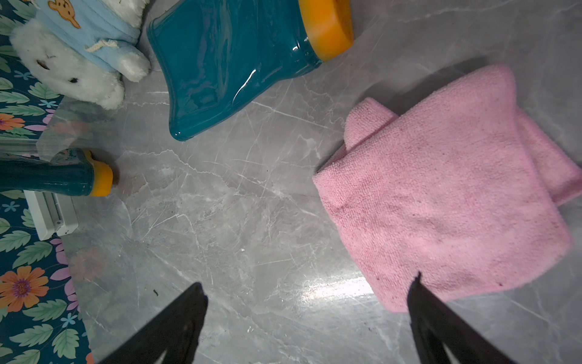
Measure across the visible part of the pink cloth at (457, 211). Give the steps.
True size ~ 16.2 cm
Edge pixels: (427, 98), (479, 294)
Apparent size = sqrt((479 - 427)**2 + (294 - 98)**2) = 203 px
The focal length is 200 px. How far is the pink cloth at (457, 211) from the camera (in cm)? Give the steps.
Distance from the camera = focal length * true size / apparent size = 200 * 16.2 / 203 = 16.0 cm
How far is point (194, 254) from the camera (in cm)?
34.5
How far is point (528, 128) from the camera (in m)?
0.16
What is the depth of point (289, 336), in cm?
27.3
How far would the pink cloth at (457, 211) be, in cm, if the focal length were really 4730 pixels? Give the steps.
Distance from the camera = focal length * true size / apparent size = 4730 * 16.2 / 203 = 377.5 cm
